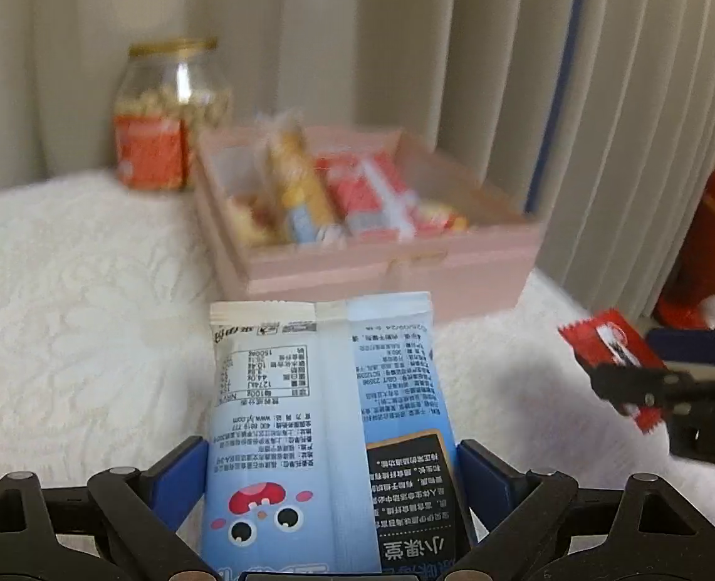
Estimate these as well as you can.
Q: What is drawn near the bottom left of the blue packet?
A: an upside-down cartoon face
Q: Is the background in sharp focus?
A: no, it's blurry
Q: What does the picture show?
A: A gripper holds a light blue snack packet over a white textured cloth, with an open pink box of snacks and a jar behind it and another gripper holding a small red packet on the right.
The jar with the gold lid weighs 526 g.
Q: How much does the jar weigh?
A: The jar weighs 526 g.
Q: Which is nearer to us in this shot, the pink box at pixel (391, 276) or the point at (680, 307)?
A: pink box at pixel (391, 276)
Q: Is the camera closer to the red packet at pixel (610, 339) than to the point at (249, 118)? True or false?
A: true
